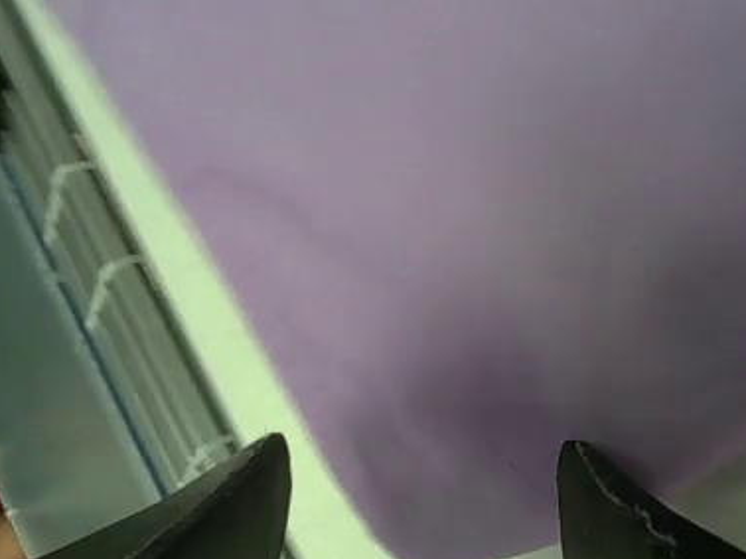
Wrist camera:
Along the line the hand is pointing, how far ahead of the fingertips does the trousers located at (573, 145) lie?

About 35 millimeters

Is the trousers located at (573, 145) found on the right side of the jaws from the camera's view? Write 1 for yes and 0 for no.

1

